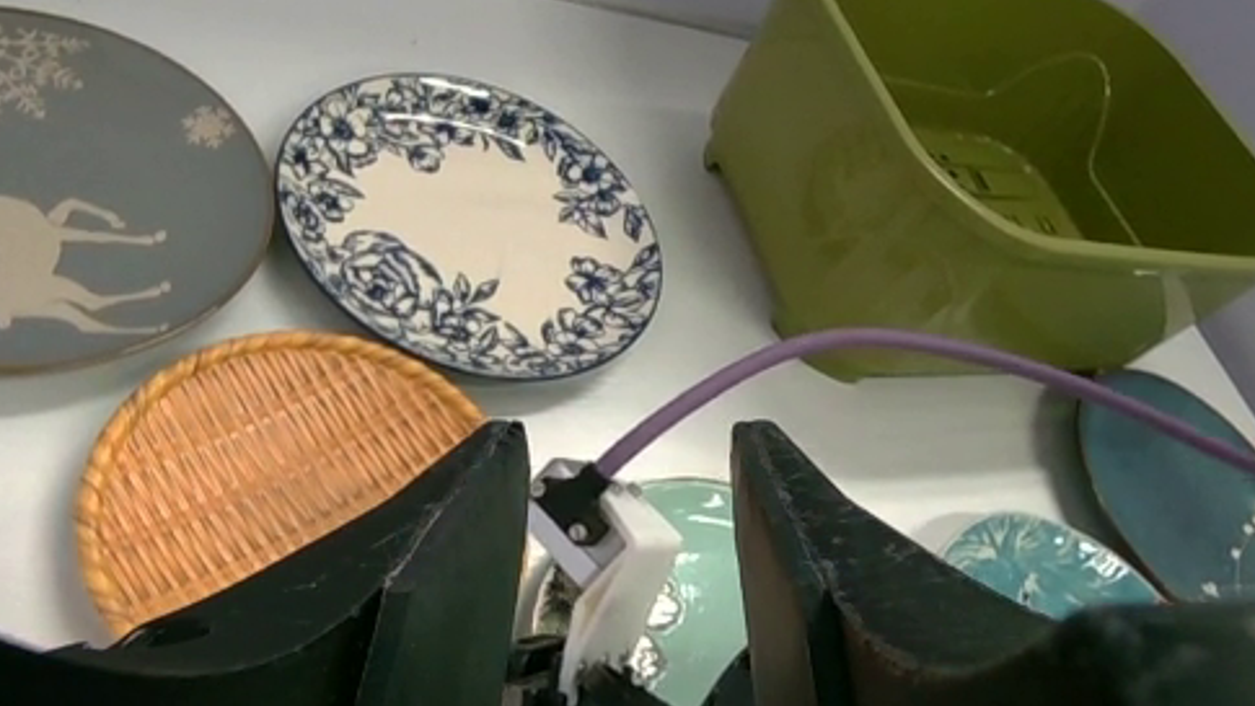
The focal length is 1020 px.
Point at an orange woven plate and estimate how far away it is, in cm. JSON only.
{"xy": [262, 440], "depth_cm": 42.7}
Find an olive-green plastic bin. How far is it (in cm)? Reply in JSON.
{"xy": [953, 210], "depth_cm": 50.3}
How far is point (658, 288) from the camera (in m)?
0.575
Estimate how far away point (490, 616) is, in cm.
11.9
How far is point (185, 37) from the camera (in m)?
0.557
